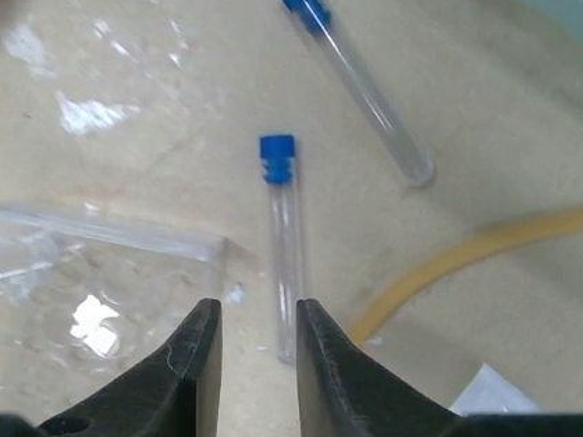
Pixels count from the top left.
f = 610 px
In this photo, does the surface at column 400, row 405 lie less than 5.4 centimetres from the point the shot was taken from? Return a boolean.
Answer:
False
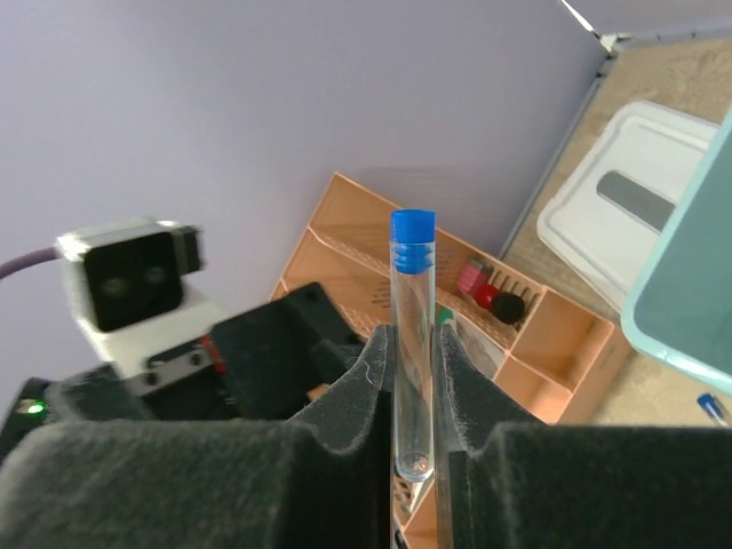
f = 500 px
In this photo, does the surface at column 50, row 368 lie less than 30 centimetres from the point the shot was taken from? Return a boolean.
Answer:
False
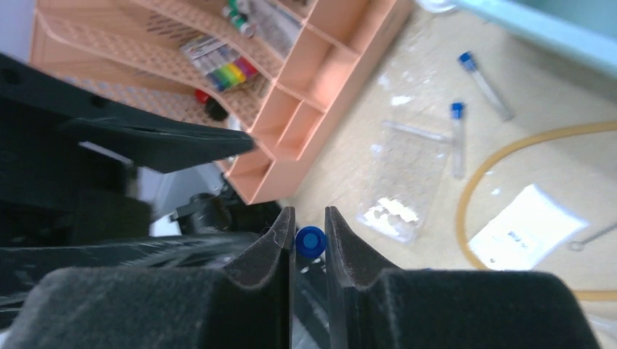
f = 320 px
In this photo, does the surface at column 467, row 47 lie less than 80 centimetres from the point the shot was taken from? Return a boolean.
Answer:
True
